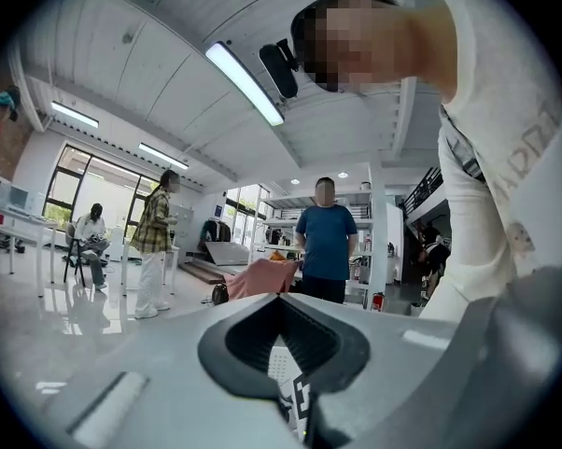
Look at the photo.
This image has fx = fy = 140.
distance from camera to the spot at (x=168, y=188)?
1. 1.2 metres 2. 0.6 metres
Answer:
1
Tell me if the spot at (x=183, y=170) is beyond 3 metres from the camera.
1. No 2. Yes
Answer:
2
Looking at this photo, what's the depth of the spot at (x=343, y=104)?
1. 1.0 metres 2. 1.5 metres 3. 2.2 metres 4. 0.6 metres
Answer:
2
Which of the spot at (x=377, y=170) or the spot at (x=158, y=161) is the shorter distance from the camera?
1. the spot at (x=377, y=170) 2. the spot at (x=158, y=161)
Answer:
1
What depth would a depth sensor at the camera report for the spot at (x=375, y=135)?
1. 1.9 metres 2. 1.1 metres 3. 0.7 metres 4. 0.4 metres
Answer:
1
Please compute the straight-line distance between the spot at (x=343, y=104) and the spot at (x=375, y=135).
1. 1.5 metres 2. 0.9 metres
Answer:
2
